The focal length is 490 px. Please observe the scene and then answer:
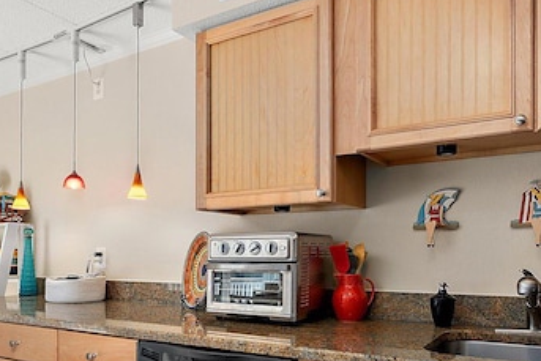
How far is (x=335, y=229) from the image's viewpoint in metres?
2.09

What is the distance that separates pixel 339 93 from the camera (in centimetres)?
178

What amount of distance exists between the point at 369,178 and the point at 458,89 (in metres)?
0.57

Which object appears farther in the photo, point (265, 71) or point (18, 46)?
point (18, 46)

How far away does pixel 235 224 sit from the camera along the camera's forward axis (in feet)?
7.93

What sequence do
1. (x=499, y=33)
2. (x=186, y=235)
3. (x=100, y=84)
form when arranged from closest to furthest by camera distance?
(x=499, y=33)
(x=186, y=235)
(x=100, y=84)

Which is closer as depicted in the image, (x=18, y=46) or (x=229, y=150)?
(x=229, y=150)

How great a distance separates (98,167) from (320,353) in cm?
214

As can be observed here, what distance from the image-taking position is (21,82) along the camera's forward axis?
3455 millimetres

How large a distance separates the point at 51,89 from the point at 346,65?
232 centimetres

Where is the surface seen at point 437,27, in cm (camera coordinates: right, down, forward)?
(54, -48, 161)

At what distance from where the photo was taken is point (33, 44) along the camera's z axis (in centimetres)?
297

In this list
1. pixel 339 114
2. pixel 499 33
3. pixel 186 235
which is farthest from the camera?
pixel 186 235

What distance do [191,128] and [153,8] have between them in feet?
1.95

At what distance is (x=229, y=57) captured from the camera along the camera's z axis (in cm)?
207

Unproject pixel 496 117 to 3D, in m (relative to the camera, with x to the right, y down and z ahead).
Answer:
(0.68, -0.19, 1.47)

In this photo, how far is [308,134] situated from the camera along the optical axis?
5.96 ft

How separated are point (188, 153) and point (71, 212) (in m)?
0.99

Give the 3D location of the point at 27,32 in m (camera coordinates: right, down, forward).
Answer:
(-1.29, -0.78, 2.81)

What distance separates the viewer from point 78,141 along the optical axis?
3152 millimetres

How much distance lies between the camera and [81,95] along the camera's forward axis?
10.4ft

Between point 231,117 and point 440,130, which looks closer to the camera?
point 440,130

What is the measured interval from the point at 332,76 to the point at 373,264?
2.49ft
